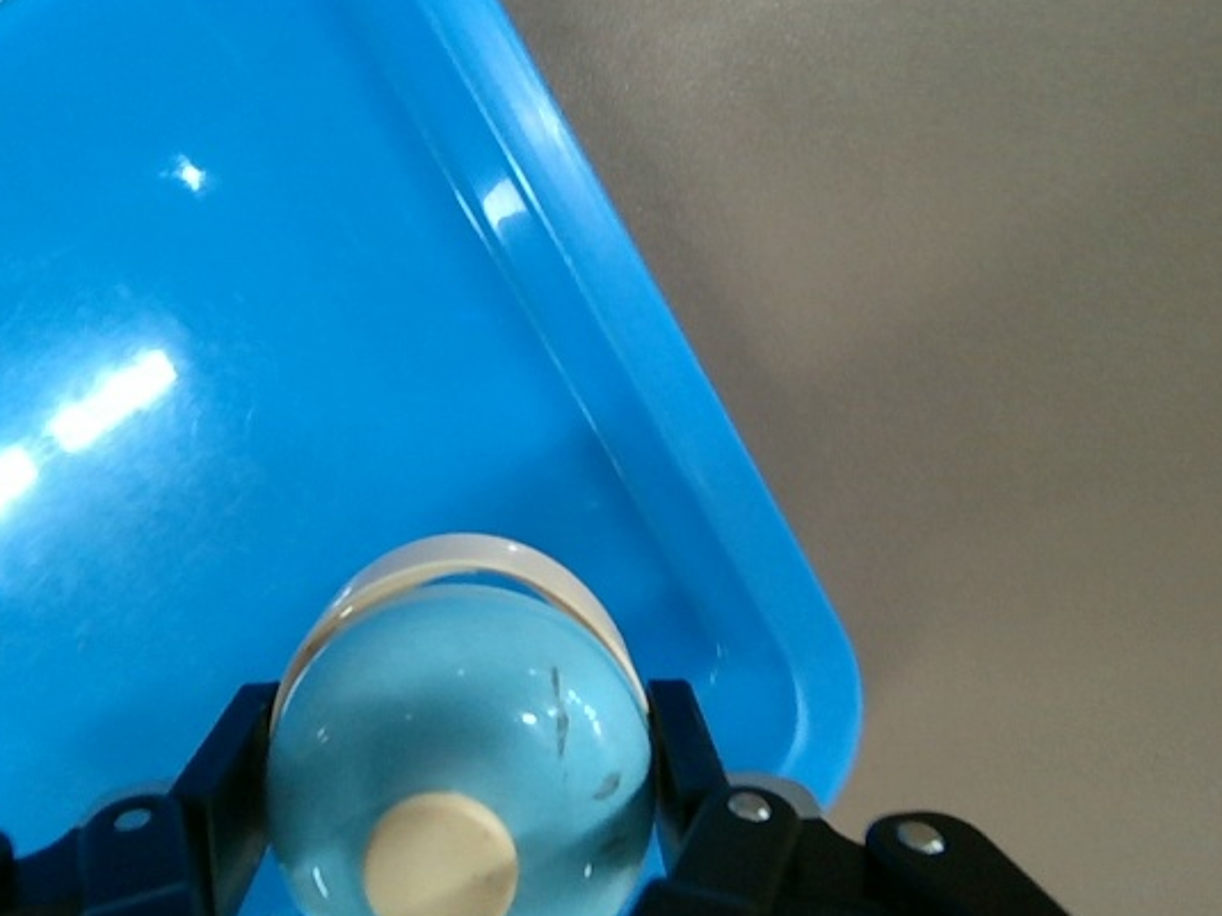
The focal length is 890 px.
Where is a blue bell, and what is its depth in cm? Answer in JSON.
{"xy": [464, 761], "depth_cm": 11.7}
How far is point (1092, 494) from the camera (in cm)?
21.2
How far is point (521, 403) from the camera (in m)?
0.205
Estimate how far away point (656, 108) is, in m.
0.200
